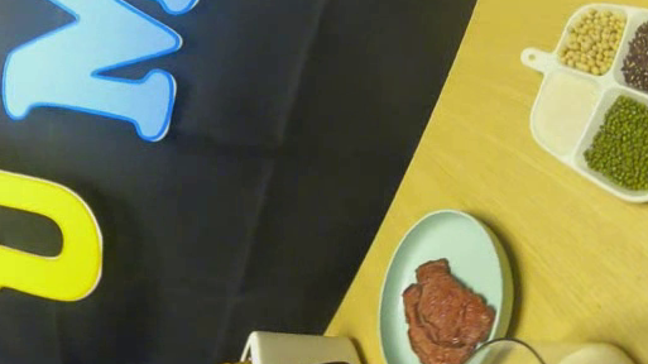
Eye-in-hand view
How far from the point at (187, 169) is the wooden table near (606, 264)?
A: 41.4 inches
B: 20.4 inches
B
Looking at this photo, what's the depth of the point at (125, 23)?
A: 18.0 inches
B: 32.4 inches
A
depth of the wooden table near (606, 264)
A: 9.2 inches
B: 6.3 inches
A
How far does the camera sit from the point at (617, 247)?
A: 9.0 inches
B: 6.4 inches
A
How far does the point at (129, 226) lie from the point of view of this shot?
A: 15.2 inches
B: 6.7 inches
C: 10.1 inches
D: 22.8 inches
D
Estimate depth: the point at (8, 180).
A: 20.4 inches
B: 37.0 inches
A
If I drew a straight line from the point at (129, 226) to the point at (617, 247), how long would it be?
A: 24.5 inches
B: 41.7 inches
C: 14.4 inches
D: 8.5 inches
A
Quick sanity check: the point at (46, 273) more than 50 inches out from the camera?
A: Yes
B: No
B
